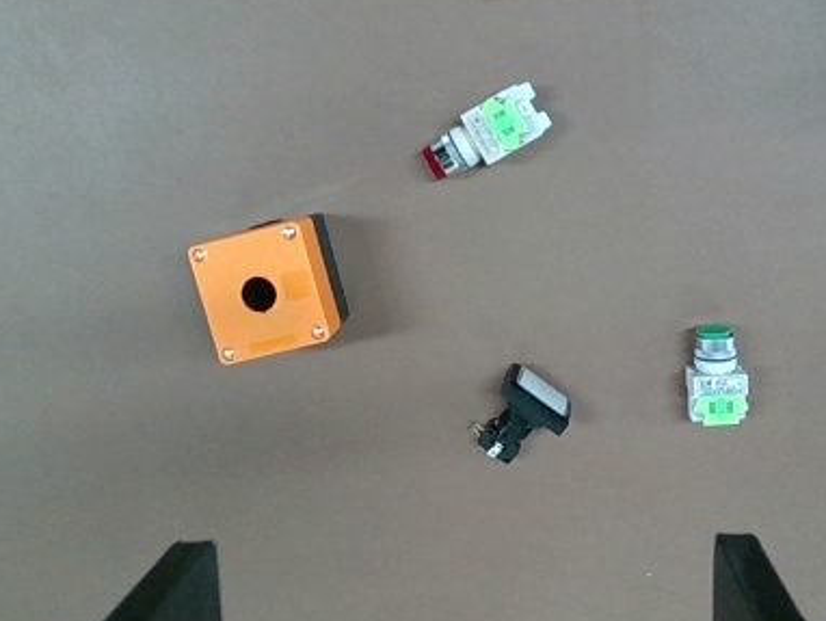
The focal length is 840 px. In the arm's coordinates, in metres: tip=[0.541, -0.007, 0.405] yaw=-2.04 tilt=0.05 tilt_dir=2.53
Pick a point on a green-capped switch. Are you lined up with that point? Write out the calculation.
Green-capped switch: pixel (716, 377)
Where the gripper would land: (515, 244)
Gap right in the picture ≈ 0.133 m
Gap up in the picture ≈ -0.088 m
Picture right, in the arm's axes = (cos(yaw), sin(yaw)) = (cos(-2.04), sin(-2.04)) = (-0.452, -0.892)
Picture up, in the arm's axes = (-sin(yaw), cos(yaw)) = (0.892, -0.452)
Move = gap right × picture right + gap up × picture up = 0.133 × (-0.452, -0.892) + (-0.088) × (0.892, -0.452) = (-0.139, -0.079) m
Target = tip + move = (0.541, -0.007) + (-0.139, -0.079) = (0.402, -0.086) m
Distance to move = √((-0.139)² + (-0.079)²) = 0.160 m
Lined up (within 0.02 m)? 0.160 ≥ 0.02, so no
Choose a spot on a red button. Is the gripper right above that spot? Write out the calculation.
Red button: pixel (487, 137)
Where the gripper would land: (515, 244)
Gap right in the picture ≈ -0.015 m
Gap up in the picture ≈ 0.073 m
Picture right, in the arm's axes = (cos(yaw), sin(yaw)) = (cos(-2.04), sin(-2.04)) = (-0.452, -0.892)
Picture up, in the arm's axes = (-sin(yaw), cos(yaw)) = (0.892, -0.452)
Move = gap right × picture right + gap up × picture up = -0.015 × (-0.452, -0.892) + 0.073 × (0.892, -0.452) = (0.072, -0.020) m
Target = tip + move = (0.541, -0.007) + (0.072, -0.020) = (0.613, -0.027) m
Distance to move = √(0.072² + (-0.020)²) = 0.075 m
Lined up (within 0.02 m)? 0.075 ≥ 0.02, so no
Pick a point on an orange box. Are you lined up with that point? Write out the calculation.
Orange box: pixel (269, 293)
Where the gripper would land: (515, 244)
Gap right in the picture ≈ -0.151 m
Gap up in the picture ≈ -0.018 m
Picture right, in the arm's axes = (cos(yaw), sin(yaw)) = (cos(-2.04), sin(-2.04)) = (-0.452, -0.892)
Picture up, in the arm's axes = (-sin(yaw), cos(yaw)) = (0.892, -0.452)
Move = gap right × picture right + gap up × picture up = -0.151 × (-0.452, -0.892) + (-0.018) × (0.892, -0.452) = (0.052, 0.143) m
Target = tip + move = (0.541, -0.007) + (0.052, 0.143) = (0.593, 0.136) m
Distance to move = √(0.052² + 0.143²) = 0.152 m
Lined up (within 0.02 m)? 0.152 ≥ 0.02, so no
